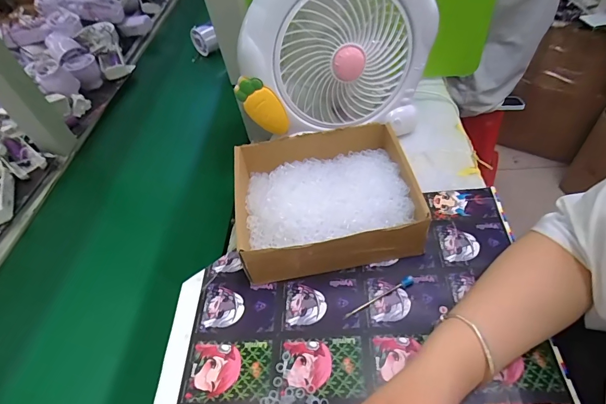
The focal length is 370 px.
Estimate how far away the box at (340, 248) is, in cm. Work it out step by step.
Edges: (234, 225), (422, 193)
Physical size across the line of sight ≈ 24.0 cm
Size in pixels = √((422 − 234)² + (225 − 193)²) = 191 px
Distance = focal length × physical size / size in pixels = 370 × 24.0 / 191 = 46.5 cm
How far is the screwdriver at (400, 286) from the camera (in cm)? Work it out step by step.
Edges: (345, 314), (413, 279)
Physical size across the line of sight ≈ 8.4 cm
Size in pixels = √((413 − 345)² + (314 − 279)²) = 76 px
Distance = focal length × physical size / size in pixels = 370 × 8.4 / 76 = 40.9 cm
